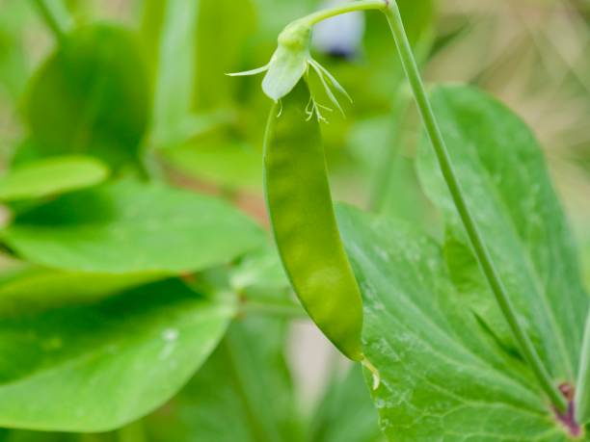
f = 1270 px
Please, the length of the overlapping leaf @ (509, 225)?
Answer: I'd guess 70 millimetres.
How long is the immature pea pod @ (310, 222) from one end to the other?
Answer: Around 46 millimetres, longest side.
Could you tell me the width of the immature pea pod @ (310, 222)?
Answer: I'd put it at 11 millimetres.
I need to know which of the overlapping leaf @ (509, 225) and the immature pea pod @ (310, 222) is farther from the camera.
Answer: That would be the overlapping leaf.
